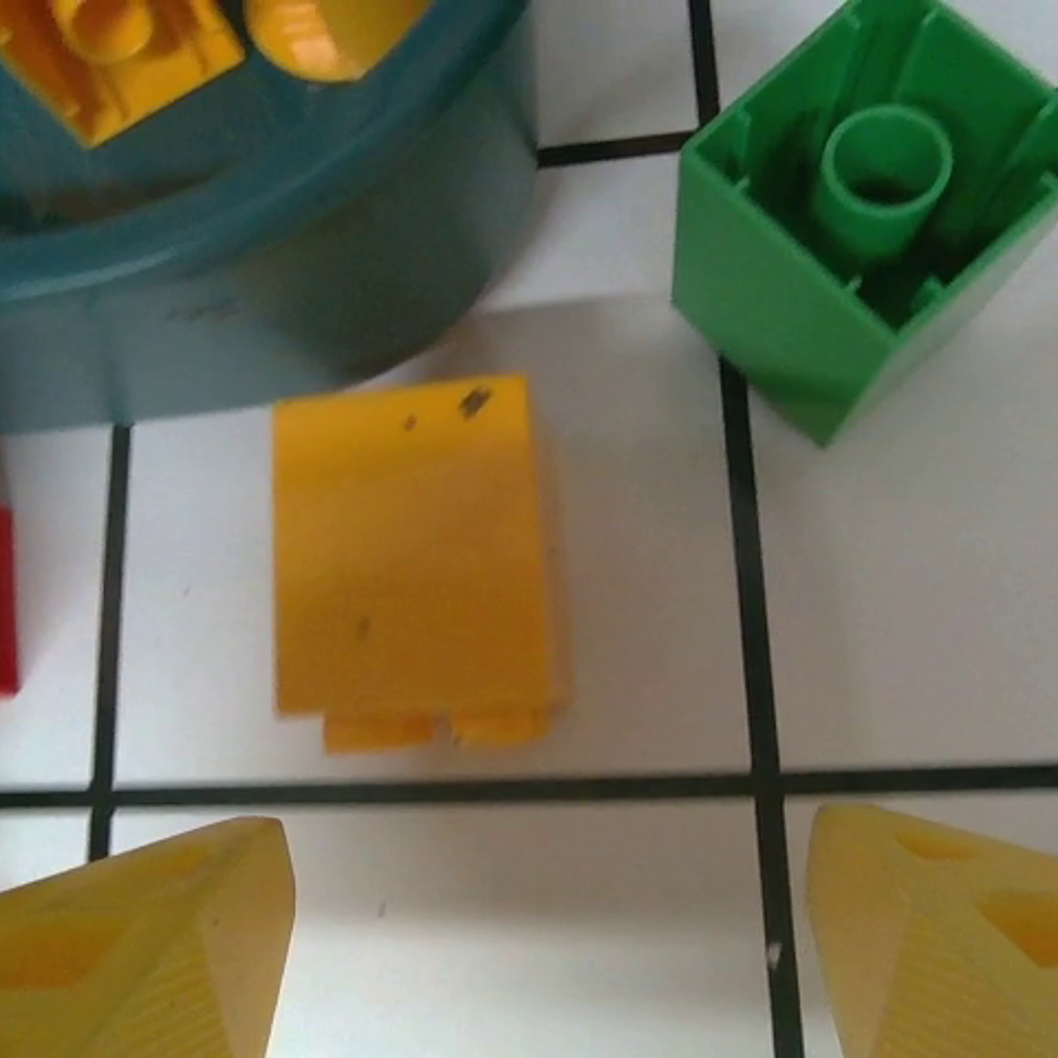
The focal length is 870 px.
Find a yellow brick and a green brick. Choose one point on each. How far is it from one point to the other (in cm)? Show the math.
Yellow brick: pixel (417, 578), depth: about 10.0 cm
Green brick: pixel (823, 292), depth: about 8.9 cm
Gap across the image: about 5.2 cm
Depth gap = 10.0 - 8.9 = 1.1 cm
Distance = sqrt(gap across the image^2 + depth gap^2) = sqrt(5.2^2 + 1.1^2) = 5.3 cm
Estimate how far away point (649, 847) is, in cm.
12.0
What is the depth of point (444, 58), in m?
0.07
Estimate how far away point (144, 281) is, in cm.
7.4
